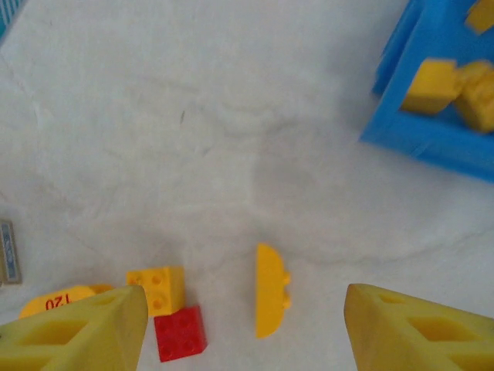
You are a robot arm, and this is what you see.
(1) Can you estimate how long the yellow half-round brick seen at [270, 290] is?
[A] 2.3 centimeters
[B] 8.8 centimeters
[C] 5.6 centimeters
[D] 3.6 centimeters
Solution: [C] 5.6 centimeters
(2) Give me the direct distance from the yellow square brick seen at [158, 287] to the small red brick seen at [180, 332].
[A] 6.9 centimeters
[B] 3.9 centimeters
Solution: [B] 3.9 centimeters
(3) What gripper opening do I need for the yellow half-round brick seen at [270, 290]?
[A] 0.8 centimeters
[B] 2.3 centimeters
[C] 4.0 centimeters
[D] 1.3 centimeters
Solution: [B] 2.3 centimeters
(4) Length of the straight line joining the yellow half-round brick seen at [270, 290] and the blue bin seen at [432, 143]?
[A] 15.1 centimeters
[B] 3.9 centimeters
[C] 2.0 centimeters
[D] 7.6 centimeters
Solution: [A] 15.1 centimeters
